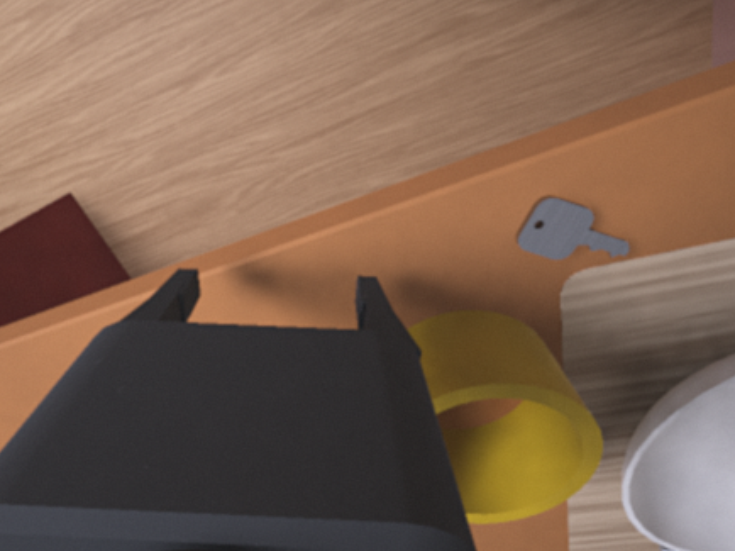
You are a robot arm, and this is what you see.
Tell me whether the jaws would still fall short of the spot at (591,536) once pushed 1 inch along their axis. no
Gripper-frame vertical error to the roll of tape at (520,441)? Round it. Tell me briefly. Roughly 4 inches down.
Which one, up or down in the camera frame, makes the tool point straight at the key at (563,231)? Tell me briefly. Looks like up.
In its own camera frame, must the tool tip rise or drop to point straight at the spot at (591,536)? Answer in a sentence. Camera frame says down.
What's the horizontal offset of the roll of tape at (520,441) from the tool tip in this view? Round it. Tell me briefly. About 5 inches right, I think.
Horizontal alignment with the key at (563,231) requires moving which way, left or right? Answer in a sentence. I'd say right.
